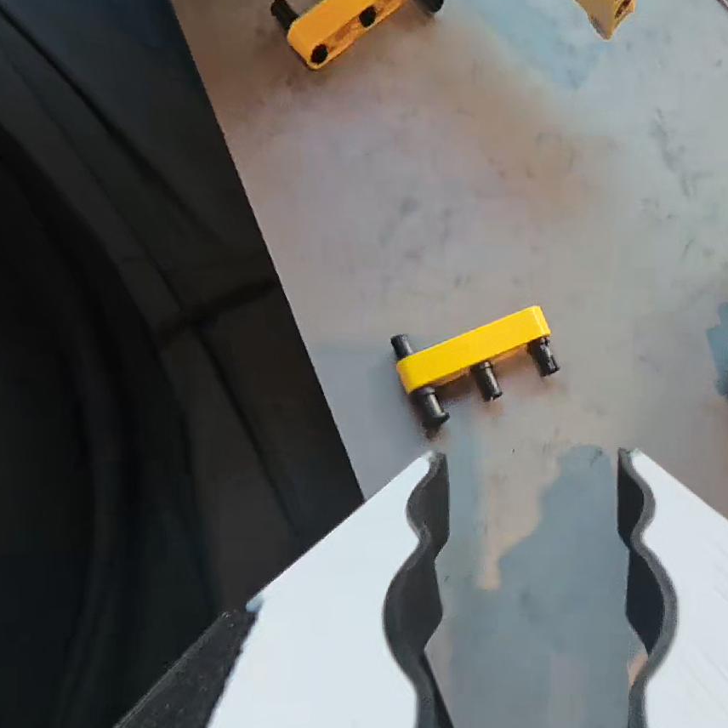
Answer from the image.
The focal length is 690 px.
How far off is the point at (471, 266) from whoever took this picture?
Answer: Its depth is about 7.4 inches.
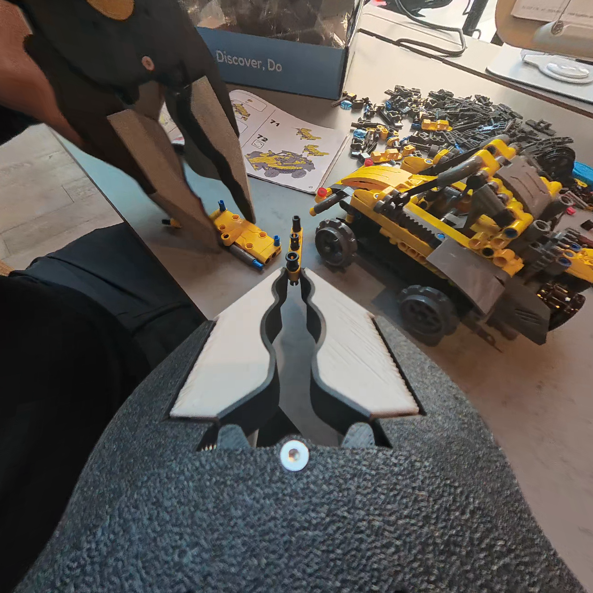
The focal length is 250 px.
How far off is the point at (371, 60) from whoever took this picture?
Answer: Its depth is about 17.1 inches.
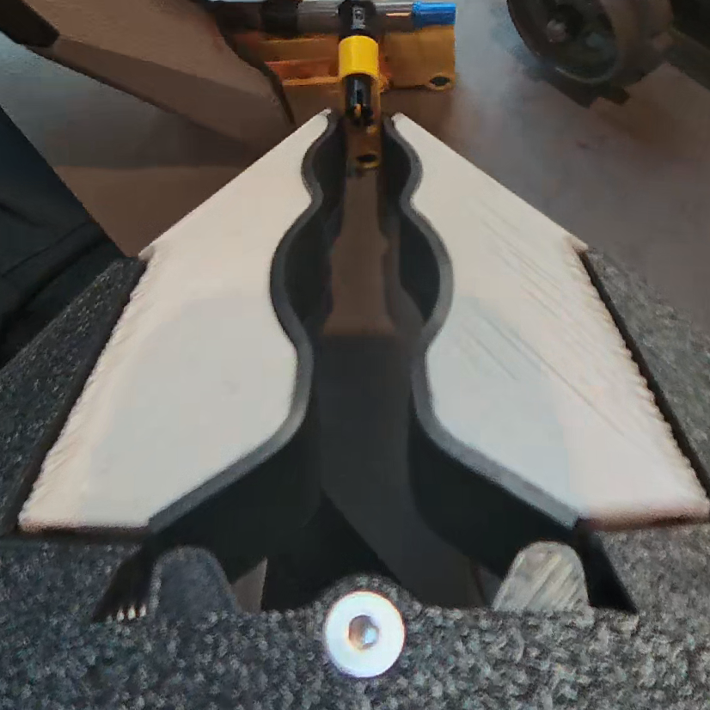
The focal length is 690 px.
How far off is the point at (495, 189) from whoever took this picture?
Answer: Its depth is about 4.2 inches.
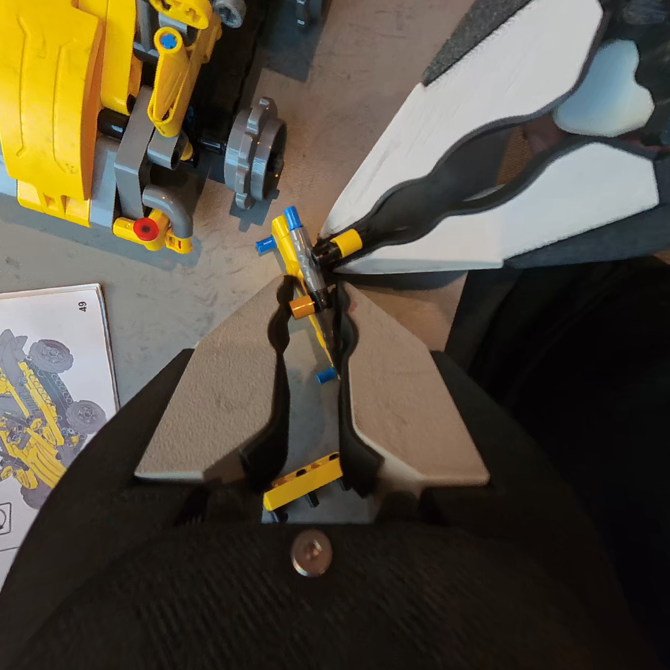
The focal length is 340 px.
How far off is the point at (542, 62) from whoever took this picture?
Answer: Its depth is about 3.6 inches.
